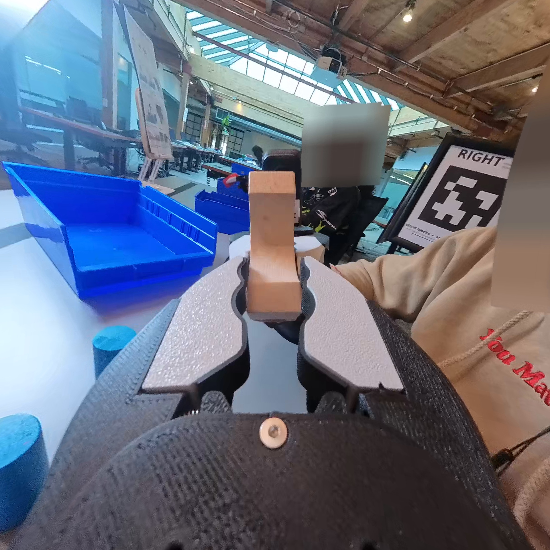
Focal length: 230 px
Pixel (331, 260) is how far from the camera?
113.9 cm
Tell me the distance from the viewpoint to pixel (453, 31).
308.8 cm
Looking at this photo, what's the depth of pixel (15, 28)?
39.0 cm
